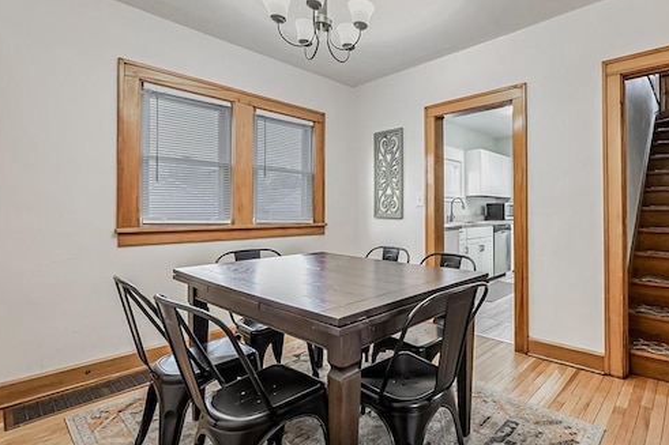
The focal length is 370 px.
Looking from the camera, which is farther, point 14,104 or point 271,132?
point 271,132

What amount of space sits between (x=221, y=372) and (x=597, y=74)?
3.04 metres

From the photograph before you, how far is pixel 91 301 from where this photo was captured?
2725 mm

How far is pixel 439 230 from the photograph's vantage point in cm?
369

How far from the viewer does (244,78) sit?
139 inches

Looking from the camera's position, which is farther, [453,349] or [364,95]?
[364,95]

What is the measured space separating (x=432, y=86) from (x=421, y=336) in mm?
2546

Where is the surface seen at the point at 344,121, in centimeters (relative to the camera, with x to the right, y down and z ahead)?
(14, -115, 435)

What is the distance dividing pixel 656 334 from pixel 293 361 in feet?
8.86

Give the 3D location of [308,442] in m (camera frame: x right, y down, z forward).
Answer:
(-0.12, 1.10, 1.85)

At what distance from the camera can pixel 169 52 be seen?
3100 millimetres

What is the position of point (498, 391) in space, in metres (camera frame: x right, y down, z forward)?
(1.06, 1.09, 2.28)

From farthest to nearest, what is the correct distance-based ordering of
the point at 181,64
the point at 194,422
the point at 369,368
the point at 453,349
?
the point at 181,64
the point at 194,422
the point at 369,368
the point at 453,349

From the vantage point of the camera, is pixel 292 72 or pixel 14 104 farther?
pixel 292 72

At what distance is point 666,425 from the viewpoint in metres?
1.79

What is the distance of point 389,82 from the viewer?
404 centimetres

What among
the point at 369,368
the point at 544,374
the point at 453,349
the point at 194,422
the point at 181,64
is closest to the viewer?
the point at 453,349

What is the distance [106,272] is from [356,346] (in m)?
2.27

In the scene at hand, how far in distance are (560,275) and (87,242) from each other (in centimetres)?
339

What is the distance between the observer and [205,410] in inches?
50.3

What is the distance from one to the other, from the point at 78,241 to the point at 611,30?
153 inches

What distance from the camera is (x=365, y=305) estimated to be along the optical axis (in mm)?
1319

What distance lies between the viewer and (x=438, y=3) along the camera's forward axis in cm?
262
